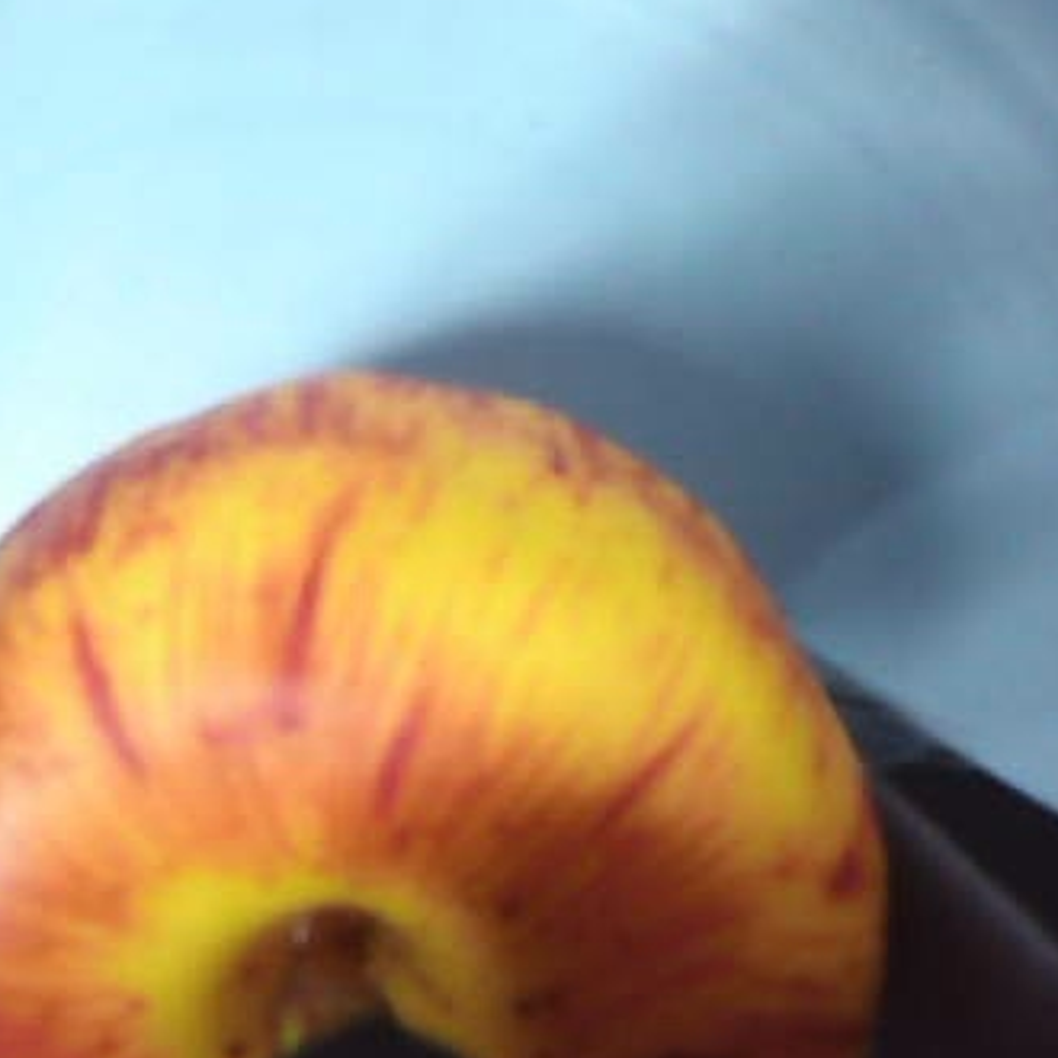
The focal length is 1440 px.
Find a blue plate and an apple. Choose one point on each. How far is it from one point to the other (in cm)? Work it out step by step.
Blue plate: pixel (78, 27), depth ≈ 13.7 cm
Apple: pixel (370, 700), depth ≈ 7.4 cm
Offset across the image ≈ 5.7 cm
Depth offset = 13.7 - 7.4 = 6.3 cm
Distance = √(offset across the image² + depth offset²) = √(5.7² + 6.3²) = 8.5 cm
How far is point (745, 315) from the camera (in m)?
0.133
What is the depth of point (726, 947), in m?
0.077
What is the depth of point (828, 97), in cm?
13.0
